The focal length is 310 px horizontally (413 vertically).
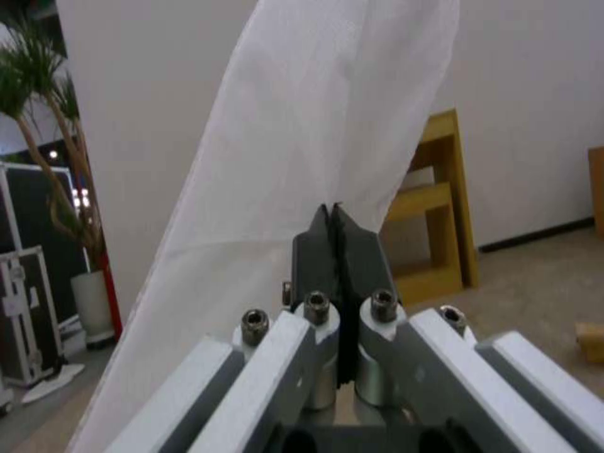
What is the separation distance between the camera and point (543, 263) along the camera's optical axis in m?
1.80

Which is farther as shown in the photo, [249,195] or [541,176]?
[541,176]

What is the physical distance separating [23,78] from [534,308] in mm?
3418

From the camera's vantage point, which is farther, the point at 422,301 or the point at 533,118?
the point at 533,118

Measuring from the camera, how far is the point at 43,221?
2.69 m

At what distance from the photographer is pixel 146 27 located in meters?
2.10

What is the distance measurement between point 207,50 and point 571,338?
7.437 feet

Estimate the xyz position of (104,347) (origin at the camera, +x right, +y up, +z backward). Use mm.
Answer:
(-1667, -754, -2554)

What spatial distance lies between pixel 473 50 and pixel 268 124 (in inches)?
98.72

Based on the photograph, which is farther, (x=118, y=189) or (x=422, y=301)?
(x=118, y=189)

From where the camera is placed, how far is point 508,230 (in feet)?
7.18

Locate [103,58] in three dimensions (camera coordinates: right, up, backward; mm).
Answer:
(-1398, 892, -2133)

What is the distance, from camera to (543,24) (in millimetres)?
2117

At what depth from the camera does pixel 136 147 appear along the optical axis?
2.16 metres

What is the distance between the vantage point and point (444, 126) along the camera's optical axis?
1.73m

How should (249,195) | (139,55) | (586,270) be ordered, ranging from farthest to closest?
(139,55) > (586,270) > (249,195)

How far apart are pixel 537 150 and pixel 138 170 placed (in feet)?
9.30

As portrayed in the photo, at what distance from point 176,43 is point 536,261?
2.56 m

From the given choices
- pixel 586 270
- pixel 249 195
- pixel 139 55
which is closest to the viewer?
pixel 249 195

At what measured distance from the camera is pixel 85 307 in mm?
2505

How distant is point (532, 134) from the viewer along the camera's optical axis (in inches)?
84.85

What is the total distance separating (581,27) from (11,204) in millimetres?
4375

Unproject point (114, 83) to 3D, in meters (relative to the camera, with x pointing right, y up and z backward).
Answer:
(-1.327, 0.762, -2.140)
